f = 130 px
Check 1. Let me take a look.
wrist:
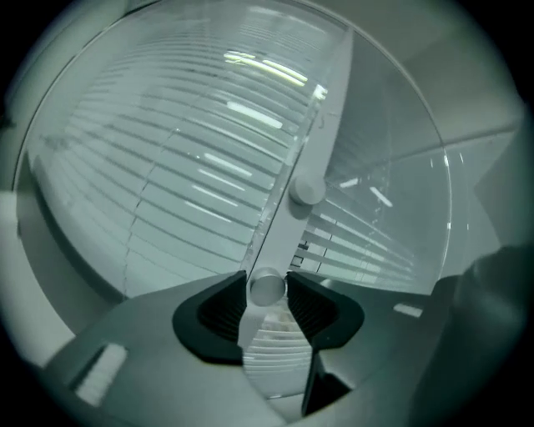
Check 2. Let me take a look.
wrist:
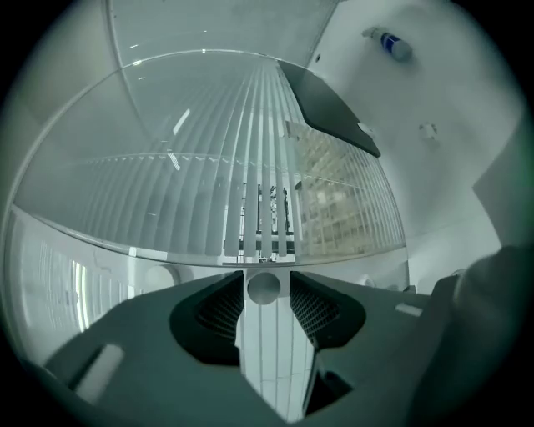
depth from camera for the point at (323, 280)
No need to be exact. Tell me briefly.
7 cm, roughly.
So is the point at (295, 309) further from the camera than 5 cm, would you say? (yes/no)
Yes.
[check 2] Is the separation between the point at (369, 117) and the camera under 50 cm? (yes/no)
Yes.
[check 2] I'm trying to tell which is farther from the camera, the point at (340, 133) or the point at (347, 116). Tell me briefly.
I think the point at (347, 116).
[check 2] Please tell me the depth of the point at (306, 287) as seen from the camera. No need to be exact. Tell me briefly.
7 cm from the camera.
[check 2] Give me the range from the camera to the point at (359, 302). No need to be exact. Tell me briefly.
Looks like 4 cm.
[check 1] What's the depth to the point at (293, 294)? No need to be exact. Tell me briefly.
It's about 9 cm away.
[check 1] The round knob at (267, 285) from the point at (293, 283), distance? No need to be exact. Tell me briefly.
2 cm or so.
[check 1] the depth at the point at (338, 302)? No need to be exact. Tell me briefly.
I'd say 5 cm.
